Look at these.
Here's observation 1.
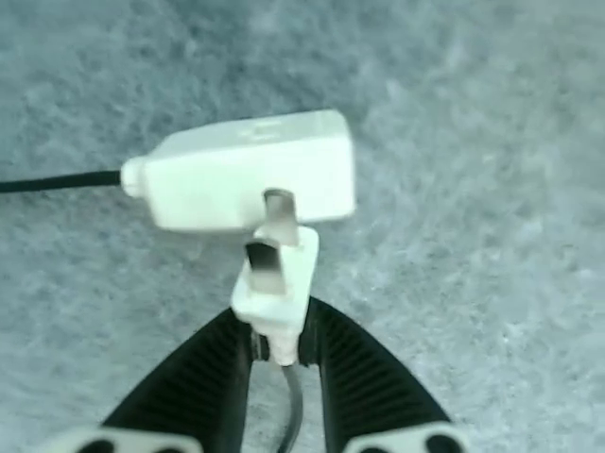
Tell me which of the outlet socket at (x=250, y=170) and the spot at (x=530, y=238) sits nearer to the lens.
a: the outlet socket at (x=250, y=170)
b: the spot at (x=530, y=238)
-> a
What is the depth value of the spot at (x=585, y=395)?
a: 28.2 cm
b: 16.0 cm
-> b
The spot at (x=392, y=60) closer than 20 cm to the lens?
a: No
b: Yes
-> b
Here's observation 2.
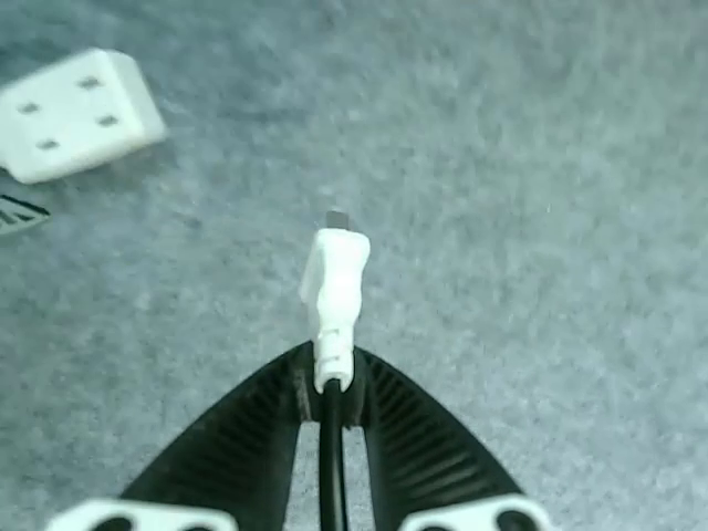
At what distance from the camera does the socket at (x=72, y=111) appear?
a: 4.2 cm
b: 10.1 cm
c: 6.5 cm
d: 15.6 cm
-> d
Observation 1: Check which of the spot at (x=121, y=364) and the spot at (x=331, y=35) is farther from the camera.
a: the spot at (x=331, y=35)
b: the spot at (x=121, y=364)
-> b
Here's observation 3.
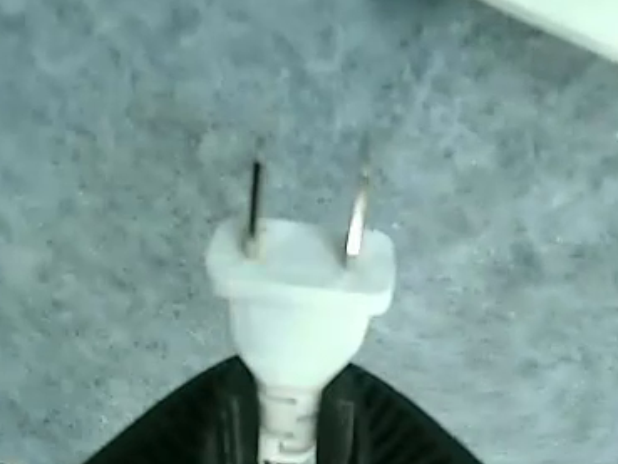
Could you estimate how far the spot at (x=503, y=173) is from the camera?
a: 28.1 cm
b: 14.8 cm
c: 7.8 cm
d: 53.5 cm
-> b
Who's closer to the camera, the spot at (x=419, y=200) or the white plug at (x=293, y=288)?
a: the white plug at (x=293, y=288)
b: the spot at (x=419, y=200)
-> a
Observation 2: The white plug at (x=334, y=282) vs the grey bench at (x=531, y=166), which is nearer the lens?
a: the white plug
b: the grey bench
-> a
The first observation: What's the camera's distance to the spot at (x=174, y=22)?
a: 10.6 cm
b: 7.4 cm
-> a
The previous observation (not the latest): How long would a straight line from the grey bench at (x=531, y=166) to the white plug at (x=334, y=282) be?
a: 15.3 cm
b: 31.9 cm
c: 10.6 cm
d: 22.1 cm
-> c
